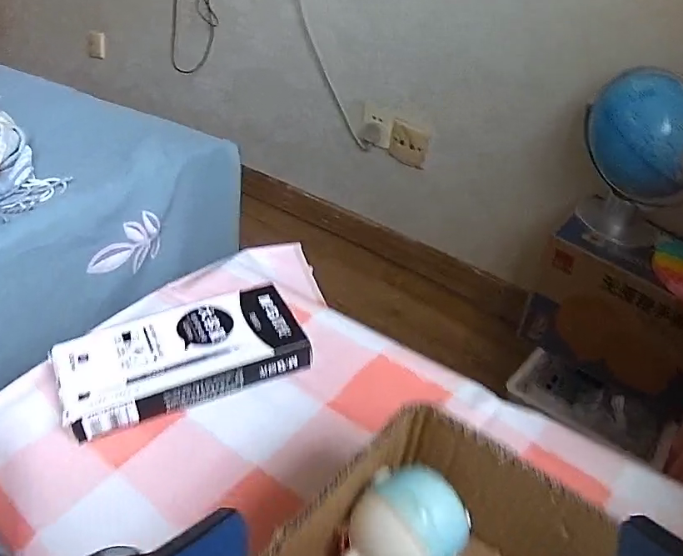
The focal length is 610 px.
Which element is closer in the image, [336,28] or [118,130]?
[118,130]

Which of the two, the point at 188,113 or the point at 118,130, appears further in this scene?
the point at 188,113

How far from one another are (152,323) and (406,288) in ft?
3.400

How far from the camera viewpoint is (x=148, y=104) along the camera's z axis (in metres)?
1.755

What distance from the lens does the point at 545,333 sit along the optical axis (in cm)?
98.6

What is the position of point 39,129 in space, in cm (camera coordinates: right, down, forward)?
(-46.3, -23.8, 85.2)

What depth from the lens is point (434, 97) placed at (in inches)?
47.69

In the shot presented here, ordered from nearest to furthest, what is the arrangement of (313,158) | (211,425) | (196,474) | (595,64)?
(196,474) → (211,425) → (595,64) → (313,158)

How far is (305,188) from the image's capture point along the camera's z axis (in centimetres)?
153.8

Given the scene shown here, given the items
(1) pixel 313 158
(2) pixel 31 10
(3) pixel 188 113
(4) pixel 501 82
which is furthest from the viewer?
(2) pixel 31 10

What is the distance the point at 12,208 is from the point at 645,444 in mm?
992

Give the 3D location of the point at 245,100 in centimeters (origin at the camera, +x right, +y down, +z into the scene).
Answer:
(-25.0, -45.1, 152.3)

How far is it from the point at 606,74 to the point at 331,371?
85.8cm

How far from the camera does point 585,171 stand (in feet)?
3.521

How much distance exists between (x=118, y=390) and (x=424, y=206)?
1.073 metres

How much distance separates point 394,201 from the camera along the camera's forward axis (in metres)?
1.383

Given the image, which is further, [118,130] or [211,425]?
[118,130]

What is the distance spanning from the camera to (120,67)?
176.1cm

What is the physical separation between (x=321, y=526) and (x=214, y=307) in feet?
0.645

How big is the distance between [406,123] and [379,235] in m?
0.280

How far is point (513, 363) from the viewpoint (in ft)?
3.966

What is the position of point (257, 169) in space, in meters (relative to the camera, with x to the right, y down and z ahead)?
(-0.222, -0.285, 1.604)

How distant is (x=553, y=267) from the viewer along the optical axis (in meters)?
0.933
